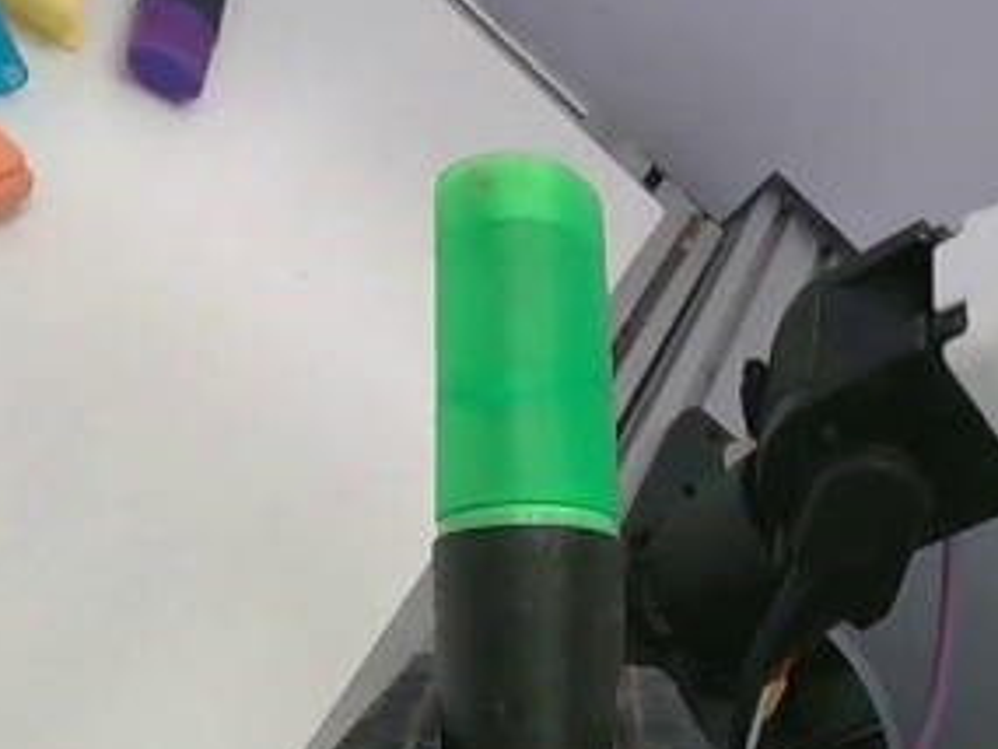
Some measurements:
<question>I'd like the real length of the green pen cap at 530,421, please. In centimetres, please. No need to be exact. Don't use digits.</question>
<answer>three centimetres</answer>
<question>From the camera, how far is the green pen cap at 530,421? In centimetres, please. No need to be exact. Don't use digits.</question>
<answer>eleven centimetres</answer>
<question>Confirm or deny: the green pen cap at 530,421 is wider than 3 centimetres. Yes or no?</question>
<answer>no</answer>
